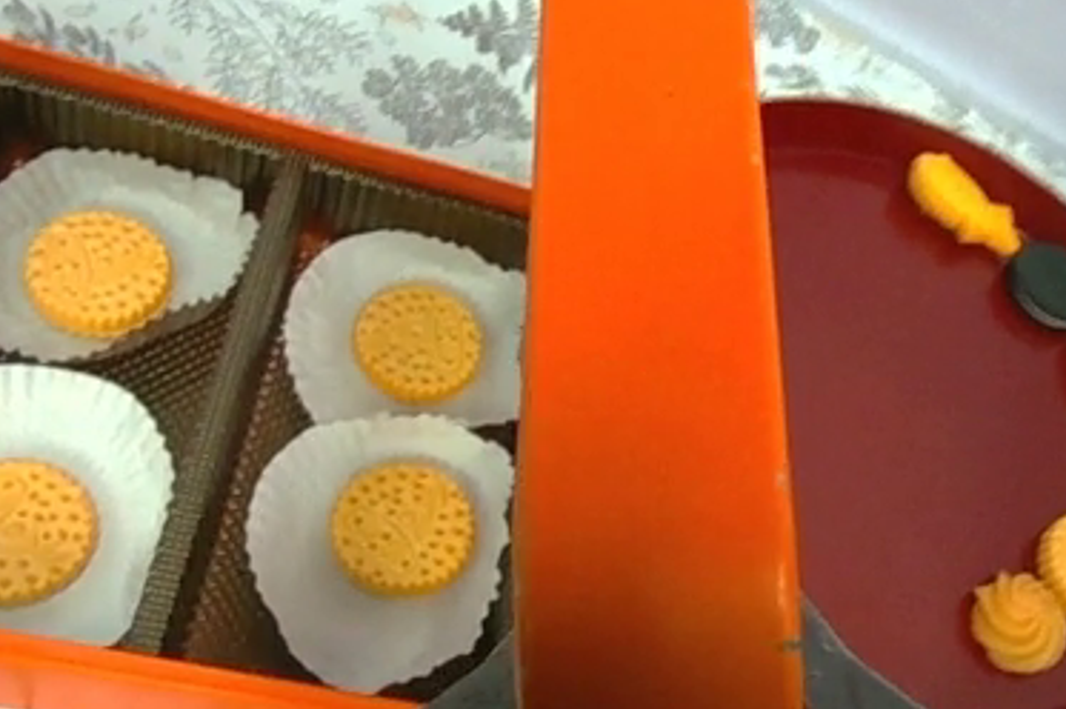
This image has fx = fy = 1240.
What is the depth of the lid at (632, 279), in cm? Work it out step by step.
Actual size ≈ 1.8 cm
Edges: (533, 282), (773, 276)
Apparent size = √((773 - 533)² + (282 - 276)²) = 240 px
Distance from the camera = focal length · actual size / apparent size = 1240 · 1.8 / 240 = 9.3 cm
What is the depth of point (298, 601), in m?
0.397
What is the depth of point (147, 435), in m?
0.397
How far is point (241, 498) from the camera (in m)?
0.411
